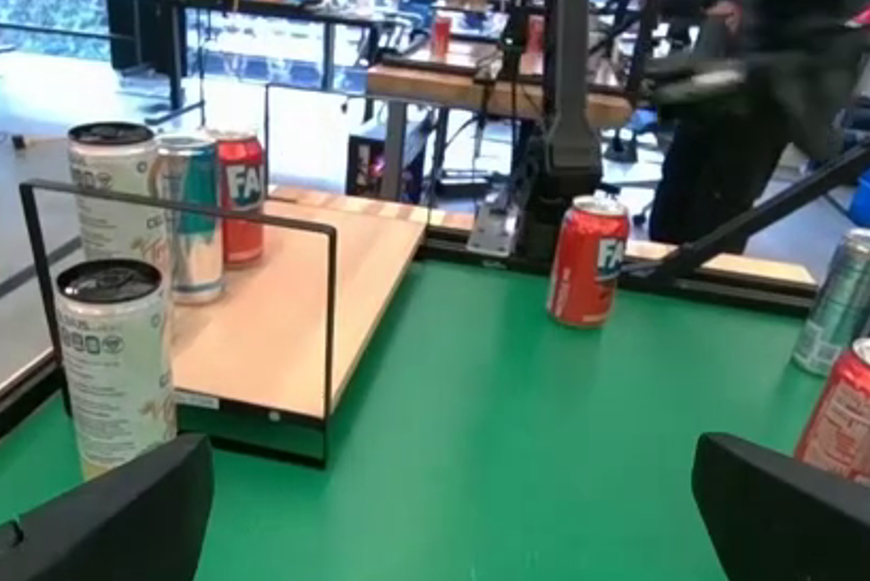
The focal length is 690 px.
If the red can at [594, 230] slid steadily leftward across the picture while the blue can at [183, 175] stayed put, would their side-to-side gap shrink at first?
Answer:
Yes
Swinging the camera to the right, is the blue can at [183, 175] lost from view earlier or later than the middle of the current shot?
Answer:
Earlier
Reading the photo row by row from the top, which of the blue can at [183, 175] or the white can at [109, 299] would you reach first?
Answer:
The blue can
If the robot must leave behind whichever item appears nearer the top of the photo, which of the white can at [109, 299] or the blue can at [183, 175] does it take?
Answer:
The white can
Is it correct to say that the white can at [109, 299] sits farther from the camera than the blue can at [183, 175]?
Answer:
No
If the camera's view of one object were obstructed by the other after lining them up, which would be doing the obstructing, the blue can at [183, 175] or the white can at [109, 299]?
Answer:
The white can
